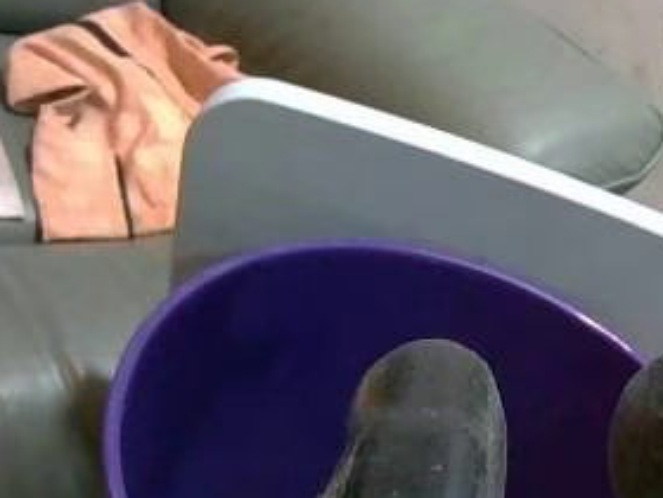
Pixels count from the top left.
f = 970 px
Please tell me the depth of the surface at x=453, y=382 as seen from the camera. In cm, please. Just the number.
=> 9.0
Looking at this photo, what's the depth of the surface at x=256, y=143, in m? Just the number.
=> 0.477
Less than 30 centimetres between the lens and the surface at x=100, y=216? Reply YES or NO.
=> NO
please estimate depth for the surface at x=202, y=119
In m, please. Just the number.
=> 0.477
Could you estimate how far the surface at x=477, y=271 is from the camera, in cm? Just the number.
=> 48.2
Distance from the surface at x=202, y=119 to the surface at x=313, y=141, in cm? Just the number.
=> 5.3
